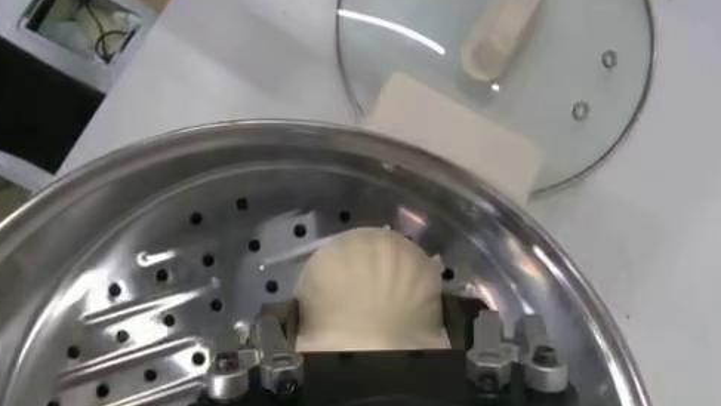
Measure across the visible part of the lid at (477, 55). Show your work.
Physical size ≈ 28.3 cm
Edges: (339, 55), (652, 55)
Apparent size = 652 − 339 = 313 px
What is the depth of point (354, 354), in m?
0.16
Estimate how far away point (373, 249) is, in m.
0.23
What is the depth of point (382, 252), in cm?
23.1
